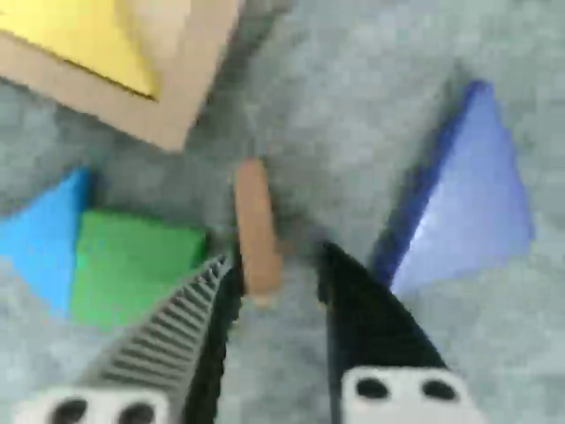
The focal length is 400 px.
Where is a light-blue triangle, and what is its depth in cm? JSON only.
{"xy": [38, 236], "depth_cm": 9.8}
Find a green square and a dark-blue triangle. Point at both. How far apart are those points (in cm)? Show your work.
Green square: at (134, 260), depth ≈ 10.2 cm
Dark-blue triangle: at (463, 220), depth ≈ 9.4 cm
Gap across the image ≈ 8.0 cm
Depth gap = 10.2 - 9.4 = 0.8 cm
Straight-line distance = sqrt(gap across the image^2 + depth gap^2) = sqrt(8.0^2 + 0.8^2) = 8.0 cm
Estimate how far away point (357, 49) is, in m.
0.08
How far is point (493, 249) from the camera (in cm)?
9.8
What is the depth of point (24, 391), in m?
0.13
